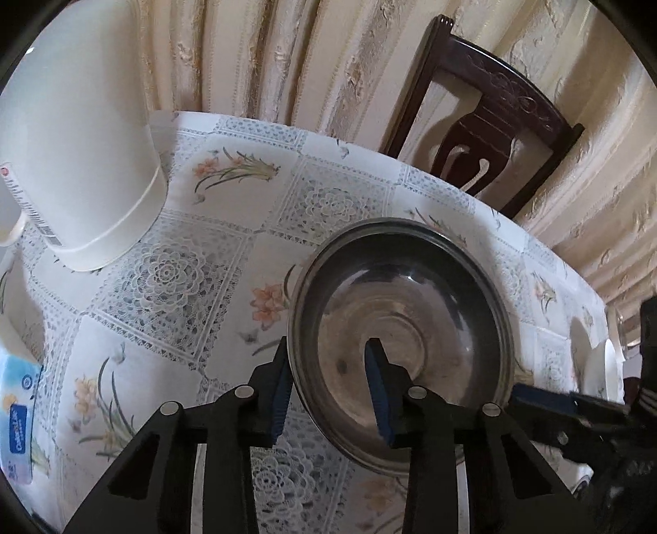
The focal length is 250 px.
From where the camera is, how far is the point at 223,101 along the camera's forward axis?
41.9 cm

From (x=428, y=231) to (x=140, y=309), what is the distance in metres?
0.196

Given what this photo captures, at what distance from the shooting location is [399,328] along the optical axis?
164 millimetres

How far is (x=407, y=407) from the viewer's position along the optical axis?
0.073m

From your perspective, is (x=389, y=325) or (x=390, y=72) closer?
(x=389, y=325)

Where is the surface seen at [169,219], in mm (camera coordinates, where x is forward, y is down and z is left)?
(164, -46, 124)

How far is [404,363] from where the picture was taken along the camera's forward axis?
156 mm

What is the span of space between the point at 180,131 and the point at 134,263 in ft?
0.533

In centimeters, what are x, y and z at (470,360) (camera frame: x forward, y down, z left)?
(14.8, 5.6, -9.7)

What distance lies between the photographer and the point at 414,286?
0.551 ft

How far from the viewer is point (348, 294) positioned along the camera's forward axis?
0.508 feet

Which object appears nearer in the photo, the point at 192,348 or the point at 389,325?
the point at 192,348

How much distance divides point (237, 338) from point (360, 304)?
7.9cm

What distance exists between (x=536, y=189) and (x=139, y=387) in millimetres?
715

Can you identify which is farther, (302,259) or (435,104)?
(435,104)

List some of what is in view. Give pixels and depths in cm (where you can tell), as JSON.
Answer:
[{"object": "white dish", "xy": [591, 365]}, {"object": "white thermos jug", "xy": [78, 156]}, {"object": "steel bowl", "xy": [402, 327], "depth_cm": 16.4}, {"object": "blue tissue pack", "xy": [17, 414]}, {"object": "dark wooden chair", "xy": [492, 127], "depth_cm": 37.8}, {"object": "counter", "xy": [229, 266], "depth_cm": 16.1}]

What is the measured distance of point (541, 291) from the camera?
0.818ft

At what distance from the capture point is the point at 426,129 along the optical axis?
1.546 feet
